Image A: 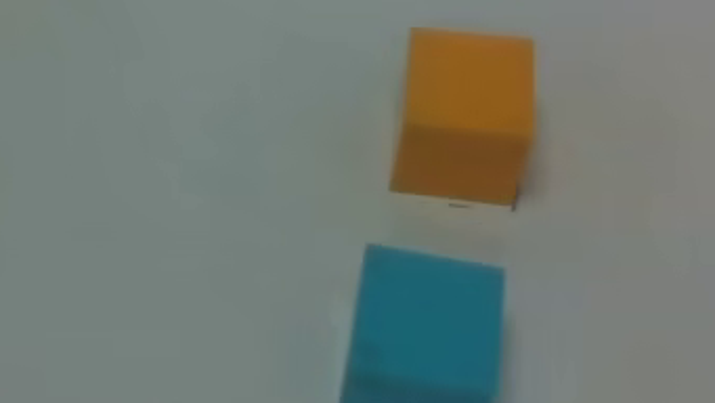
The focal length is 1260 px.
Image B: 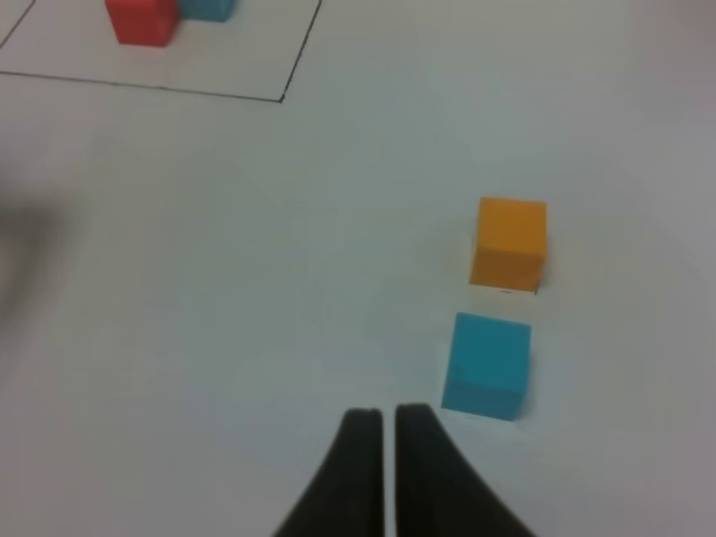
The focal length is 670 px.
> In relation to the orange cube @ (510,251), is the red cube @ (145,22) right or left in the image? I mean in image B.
left
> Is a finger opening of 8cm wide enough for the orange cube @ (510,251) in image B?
yes
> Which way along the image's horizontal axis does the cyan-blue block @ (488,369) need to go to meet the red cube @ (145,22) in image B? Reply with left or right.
left
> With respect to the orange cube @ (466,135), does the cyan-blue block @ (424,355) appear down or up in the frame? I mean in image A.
down
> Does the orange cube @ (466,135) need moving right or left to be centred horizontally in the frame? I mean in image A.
left
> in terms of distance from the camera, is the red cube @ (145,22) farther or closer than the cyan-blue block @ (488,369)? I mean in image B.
farther
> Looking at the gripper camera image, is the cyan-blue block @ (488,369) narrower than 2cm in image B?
no
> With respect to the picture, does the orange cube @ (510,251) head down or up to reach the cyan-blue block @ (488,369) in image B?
down
